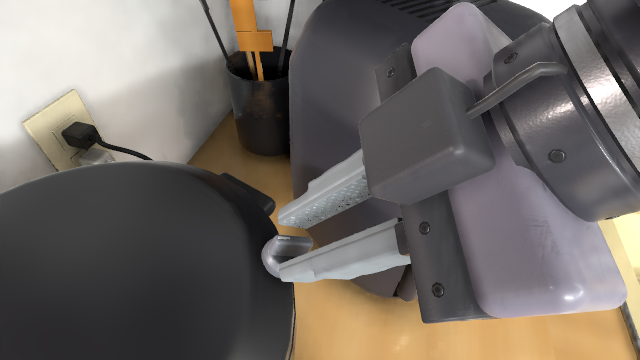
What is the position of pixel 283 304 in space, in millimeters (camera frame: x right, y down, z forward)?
(-24, 80, 216)

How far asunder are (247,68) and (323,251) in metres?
0.56

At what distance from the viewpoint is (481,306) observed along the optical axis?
0.10 metres

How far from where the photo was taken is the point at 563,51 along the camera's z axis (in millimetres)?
87

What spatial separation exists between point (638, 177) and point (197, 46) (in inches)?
25.76

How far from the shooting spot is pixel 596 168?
83 mm

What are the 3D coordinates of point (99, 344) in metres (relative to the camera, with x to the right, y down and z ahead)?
(-0.115, 0.086, 0.175)

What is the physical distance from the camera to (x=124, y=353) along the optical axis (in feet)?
0.57

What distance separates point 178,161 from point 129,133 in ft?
0.46

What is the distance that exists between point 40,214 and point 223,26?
0.56m

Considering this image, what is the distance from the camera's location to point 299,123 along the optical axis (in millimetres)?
390

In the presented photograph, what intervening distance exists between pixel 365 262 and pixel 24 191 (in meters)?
0.26

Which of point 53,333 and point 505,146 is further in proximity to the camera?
point 53,333

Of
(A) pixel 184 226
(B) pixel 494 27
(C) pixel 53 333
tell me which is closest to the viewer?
(B) pixel 494 27

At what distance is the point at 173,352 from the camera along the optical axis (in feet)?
0.58

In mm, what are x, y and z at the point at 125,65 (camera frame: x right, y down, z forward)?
(-268, -158, 462)

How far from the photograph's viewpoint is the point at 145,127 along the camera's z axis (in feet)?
1.73

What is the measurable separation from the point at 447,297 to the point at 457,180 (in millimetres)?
37

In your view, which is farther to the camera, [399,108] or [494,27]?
[494,27]

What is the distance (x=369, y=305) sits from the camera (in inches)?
18.41

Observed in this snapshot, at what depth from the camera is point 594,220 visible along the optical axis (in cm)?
9.9

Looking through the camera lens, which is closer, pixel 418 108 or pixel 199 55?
pixel 418 108

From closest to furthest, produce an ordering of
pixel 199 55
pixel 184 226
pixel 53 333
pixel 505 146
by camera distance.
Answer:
pixel 505 146 → pixel 53 333 → pixel 184 226 → pixel 199 55
